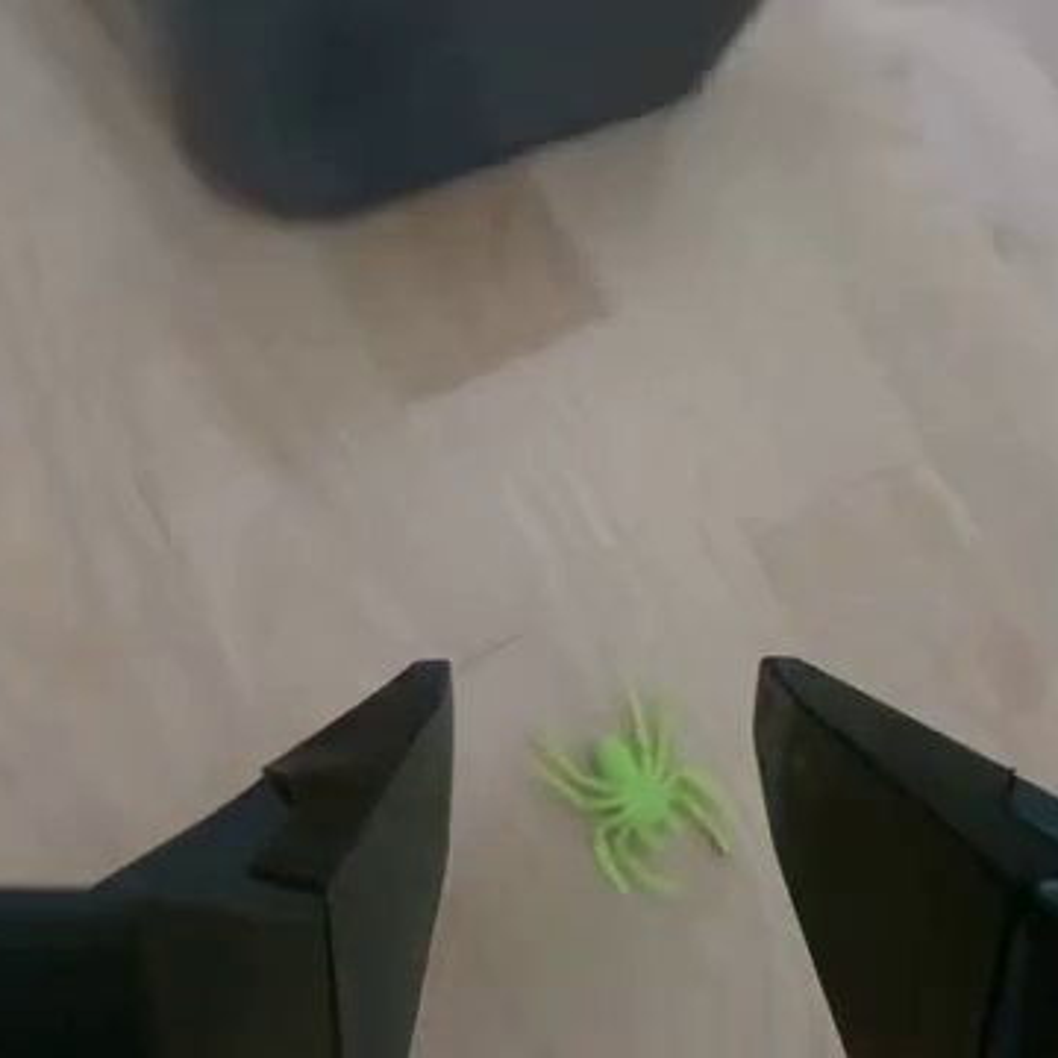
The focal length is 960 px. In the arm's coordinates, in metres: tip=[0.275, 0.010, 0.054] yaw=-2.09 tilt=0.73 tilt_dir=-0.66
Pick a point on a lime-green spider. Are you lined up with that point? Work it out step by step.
Lime-green spider: at (633, 794)
Where the gripper would land if it went straight down: (517, 768)
Gap right in the picture: about 0.021 m
Gap up in the picture: about -0.004 m
Picture right, in the arm's axes = (cos(yaw), sin(yaw)) = (cos(-2.09), sin(-2.09)) = (-0.496, -0.868)
Picture up, in the arm's axes = (-sin(yaw), cos(yaw)) = (0.868, -0.496)
Move = gap right * picture right + gap up * picture up = 0.021 * (-0.496, -0.868) + (-0.004) * (0.868, -0.496) = (-0.014, -0.016) m
Goal = tip + move = (0.275, 0.010) + (-0.014, -0.016) = (0.261, -0.006) m
Length of the move = sqrt((-0.014)^2 + (-0.016)^2) = 0.021 m
Lined up (within 0.02 m)? 0.021 >= 0.02, so no
